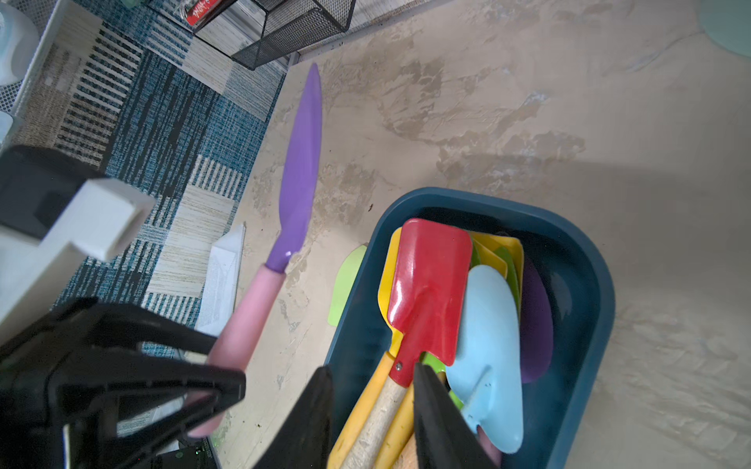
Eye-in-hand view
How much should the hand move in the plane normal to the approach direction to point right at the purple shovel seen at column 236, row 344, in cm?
8.0 cm left / 3.7 cm down
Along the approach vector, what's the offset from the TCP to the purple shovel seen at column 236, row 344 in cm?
4.8 cm
